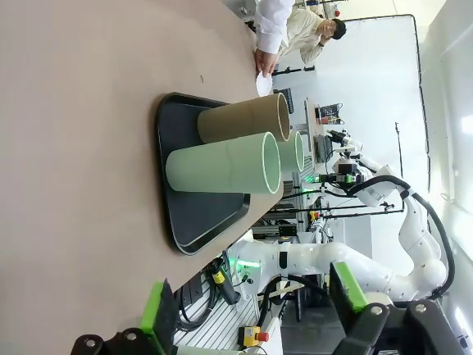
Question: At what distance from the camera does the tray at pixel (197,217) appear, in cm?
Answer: 50.9 centimetres.

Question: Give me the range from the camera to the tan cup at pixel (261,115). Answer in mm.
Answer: 486 millimetres.

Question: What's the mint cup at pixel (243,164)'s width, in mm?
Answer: 71 millimetres.

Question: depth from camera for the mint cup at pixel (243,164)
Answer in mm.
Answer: 384 millimetres.

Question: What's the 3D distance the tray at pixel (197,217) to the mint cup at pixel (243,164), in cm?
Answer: 17.9 centimetres.

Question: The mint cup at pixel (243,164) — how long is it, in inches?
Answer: 6.8 inches.

